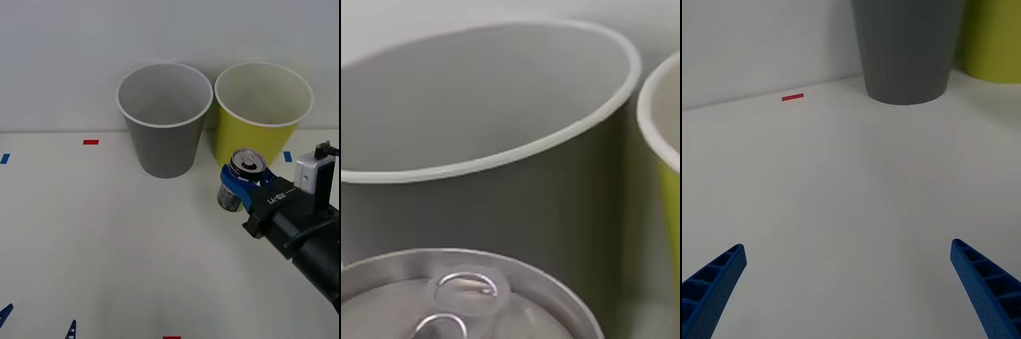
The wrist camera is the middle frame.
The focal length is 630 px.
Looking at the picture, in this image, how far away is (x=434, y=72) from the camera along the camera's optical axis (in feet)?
1.451

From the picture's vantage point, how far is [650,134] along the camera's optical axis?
0.871 ft

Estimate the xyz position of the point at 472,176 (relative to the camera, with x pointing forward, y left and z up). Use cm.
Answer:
(26.6, 1.7, -0.3)

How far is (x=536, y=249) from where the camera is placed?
30.6cm

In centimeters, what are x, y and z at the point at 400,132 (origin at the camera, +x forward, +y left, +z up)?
(43.9, 7.8, 2.6)

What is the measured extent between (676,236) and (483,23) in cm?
22.7

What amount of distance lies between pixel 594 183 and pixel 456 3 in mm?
201

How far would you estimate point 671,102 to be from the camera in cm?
31.7

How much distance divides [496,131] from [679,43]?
5.39 inches

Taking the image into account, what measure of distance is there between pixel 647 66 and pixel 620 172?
0.364ft

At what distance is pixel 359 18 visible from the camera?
19.02 inches

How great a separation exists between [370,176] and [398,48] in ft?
0.595

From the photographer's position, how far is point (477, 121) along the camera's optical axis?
1.498 ft

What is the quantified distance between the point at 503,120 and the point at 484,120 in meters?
0.014

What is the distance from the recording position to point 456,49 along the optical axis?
1.443ft

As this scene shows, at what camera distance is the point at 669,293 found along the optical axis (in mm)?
505

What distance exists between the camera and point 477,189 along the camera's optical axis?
272 millimetres

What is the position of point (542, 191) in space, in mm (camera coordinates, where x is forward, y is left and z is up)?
(287, -14, -10)
